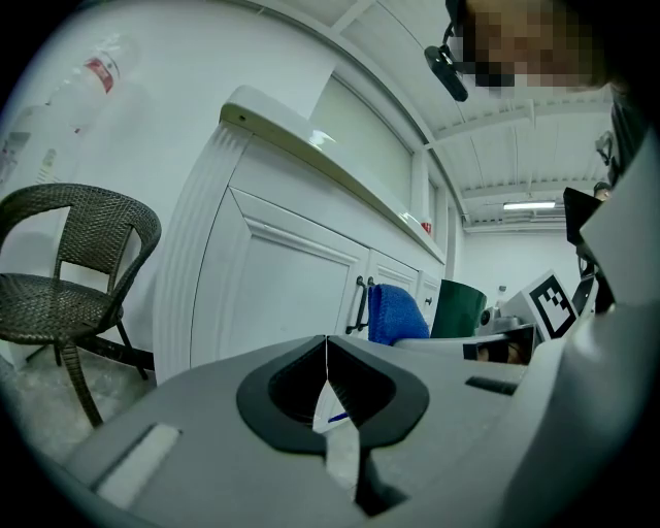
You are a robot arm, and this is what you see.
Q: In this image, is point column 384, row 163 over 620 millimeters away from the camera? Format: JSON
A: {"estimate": true}
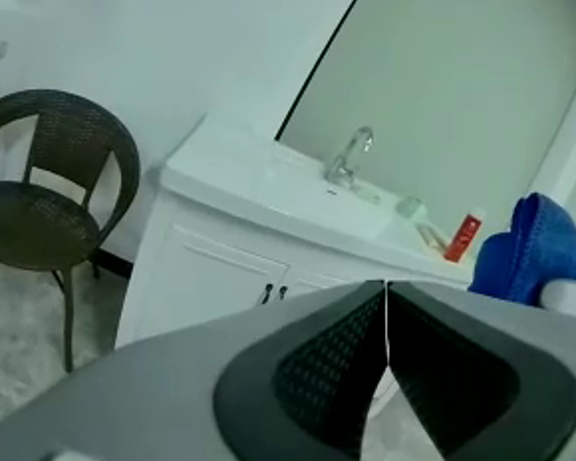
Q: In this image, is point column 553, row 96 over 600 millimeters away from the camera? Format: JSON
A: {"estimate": true}
